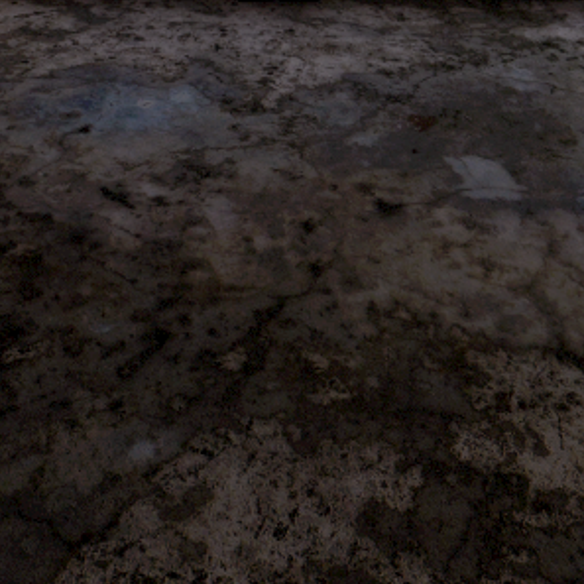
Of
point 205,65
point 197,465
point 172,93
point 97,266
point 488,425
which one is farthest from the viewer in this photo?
point 205,65

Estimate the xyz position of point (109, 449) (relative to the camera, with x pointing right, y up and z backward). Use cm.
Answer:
(-56, -48, -183)

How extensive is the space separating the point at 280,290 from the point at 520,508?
115cm

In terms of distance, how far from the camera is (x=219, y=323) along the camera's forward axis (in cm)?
228

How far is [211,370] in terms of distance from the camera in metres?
2.11

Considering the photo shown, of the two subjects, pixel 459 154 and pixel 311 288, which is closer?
pixel 311 288

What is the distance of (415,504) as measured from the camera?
1.81m

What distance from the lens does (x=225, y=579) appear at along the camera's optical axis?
157 cm

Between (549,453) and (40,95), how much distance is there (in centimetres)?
300

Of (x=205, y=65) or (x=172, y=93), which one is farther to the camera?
(x=205, y=65)

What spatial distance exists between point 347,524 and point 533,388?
884 millimetres

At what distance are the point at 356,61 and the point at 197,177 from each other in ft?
5.30

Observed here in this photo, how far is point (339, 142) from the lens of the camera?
3.34m

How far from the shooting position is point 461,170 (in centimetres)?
325

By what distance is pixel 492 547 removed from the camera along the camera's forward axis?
1.73m

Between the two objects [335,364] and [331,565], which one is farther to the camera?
[335,364]

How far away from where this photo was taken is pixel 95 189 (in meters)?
2.83

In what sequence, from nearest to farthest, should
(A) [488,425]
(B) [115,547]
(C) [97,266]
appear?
(B) [115,547] < (A) [488,425] < (C) [97,266]

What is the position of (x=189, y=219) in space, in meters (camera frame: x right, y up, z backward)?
(-0.44, 0.30, -2.73)

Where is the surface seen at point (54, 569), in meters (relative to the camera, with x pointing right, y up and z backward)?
(-0.63, -0.73, -1.53)

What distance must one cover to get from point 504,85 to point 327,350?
2520mm

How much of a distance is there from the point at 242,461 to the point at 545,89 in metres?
3.19

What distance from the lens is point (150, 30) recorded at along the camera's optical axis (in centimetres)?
416
